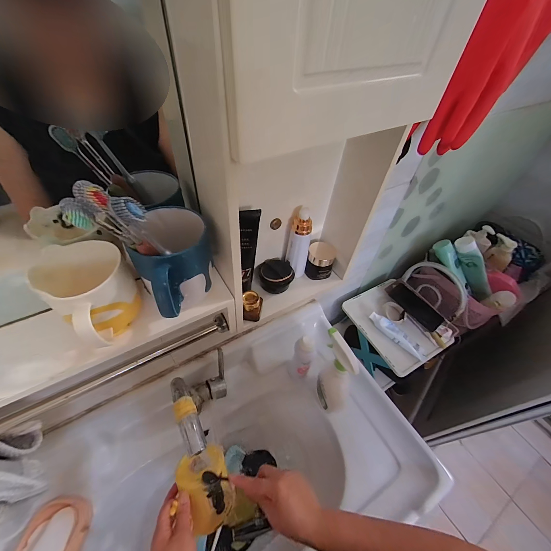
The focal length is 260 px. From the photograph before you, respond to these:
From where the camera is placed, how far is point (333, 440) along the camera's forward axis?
612 mm

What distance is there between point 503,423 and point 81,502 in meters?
1.117

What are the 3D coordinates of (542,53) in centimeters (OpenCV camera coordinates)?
(77.0, -64.0, 73.7)

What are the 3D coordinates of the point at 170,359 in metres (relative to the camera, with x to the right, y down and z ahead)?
(-0.231, 0.185, 0.565)

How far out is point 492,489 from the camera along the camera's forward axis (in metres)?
1.176

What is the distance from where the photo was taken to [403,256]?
2.883 ft

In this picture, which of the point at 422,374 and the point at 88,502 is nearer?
the point at 88,502

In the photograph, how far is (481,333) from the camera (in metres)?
1.162

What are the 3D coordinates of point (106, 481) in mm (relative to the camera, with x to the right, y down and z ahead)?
(-337, 411, 510)

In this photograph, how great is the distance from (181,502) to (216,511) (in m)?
0.074

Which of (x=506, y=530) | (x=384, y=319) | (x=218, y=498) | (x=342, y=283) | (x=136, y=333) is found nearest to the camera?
(x=136, y=333)

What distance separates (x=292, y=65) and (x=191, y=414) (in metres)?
0.434

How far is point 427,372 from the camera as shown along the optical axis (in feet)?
4.626

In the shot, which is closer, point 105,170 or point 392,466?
point 105,170

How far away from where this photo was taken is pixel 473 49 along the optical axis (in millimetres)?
305

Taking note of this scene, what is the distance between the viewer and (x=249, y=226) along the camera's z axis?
362 mm

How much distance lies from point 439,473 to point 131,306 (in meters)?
0.654

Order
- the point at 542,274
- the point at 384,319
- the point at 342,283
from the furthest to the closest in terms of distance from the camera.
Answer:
the point at 542,274 → the point at 342,283 → the point at 384,319

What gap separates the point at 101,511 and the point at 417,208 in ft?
3.211

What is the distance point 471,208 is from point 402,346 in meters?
0.744

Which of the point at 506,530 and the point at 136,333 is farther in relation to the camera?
the point at 506,530

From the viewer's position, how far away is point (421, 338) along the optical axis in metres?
0.760

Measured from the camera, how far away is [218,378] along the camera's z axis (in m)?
0.588
